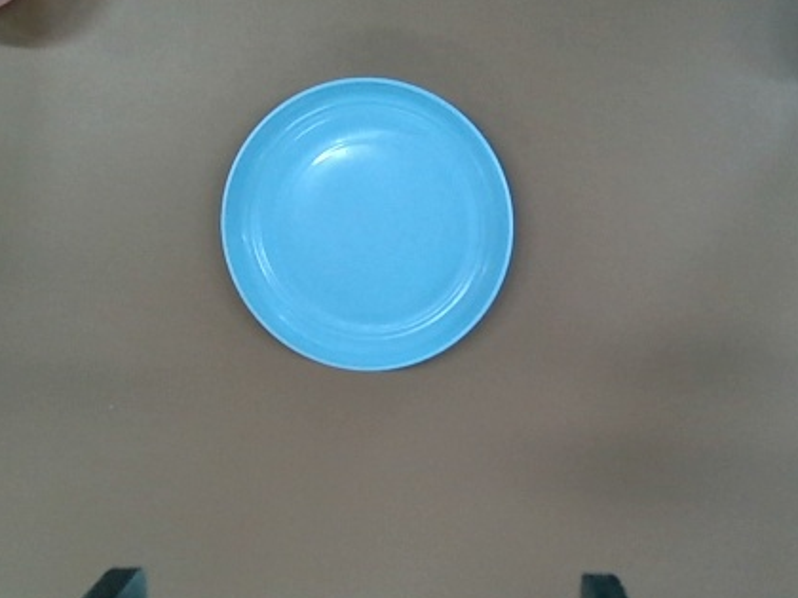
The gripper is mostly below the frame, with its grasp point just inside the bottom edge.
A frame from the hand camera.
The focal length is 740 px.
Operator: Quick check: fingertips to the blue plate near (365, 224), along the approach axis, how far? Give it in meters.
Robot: 0.368 meters
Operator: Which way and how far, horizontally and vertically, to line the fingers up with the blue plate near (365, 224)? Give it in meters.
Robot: 0.023 meters left, 0.088 meters up
